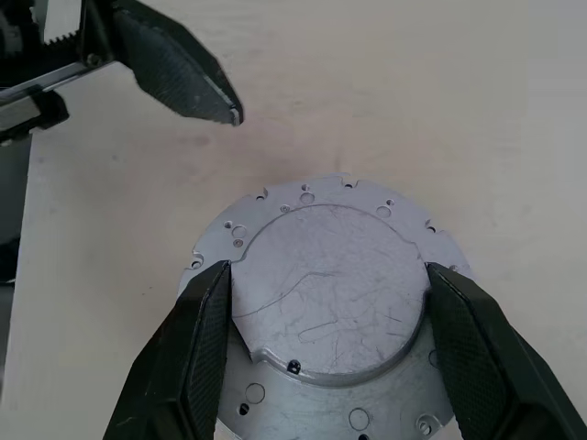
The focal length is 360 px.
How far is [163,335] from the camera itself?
7.1 cm

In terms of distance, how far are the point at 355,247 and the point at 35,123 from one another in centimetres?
12.0

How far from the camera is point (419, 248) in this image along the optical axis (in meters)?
0.106

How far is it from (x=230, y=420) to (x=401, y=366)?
1.70 inches

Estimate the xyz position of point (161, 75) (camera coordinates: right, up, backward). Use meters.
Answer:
(-0.040, 0.045, -0.113)

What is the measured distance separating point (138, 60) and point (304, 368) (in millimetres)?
106

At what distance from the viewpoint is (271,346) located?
8.7 cm

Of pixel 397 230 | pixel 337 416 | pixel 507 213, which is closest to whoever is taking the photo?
pixel 337 416

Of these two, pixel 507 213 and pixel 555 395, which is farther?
pixel 507 213

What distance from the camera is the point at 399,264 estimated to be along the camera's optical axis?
0.101 m

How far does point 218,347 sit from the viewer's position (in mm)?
83

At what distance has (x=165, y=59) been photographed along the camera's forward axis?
0.350 feet

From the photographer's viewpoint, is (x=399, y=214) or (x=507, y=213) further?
(x=507, y=213)

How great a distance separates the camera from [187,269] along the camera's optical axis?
106 mm

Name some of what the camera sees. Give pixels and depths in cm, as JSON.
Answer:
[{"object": "lid", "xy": [326, 294], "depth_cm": 9.5}]

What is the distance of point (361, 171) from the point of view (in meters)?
0.184

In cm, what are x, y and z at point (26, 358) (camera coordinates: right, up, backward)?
(-9.8, -5.3, -13.3)
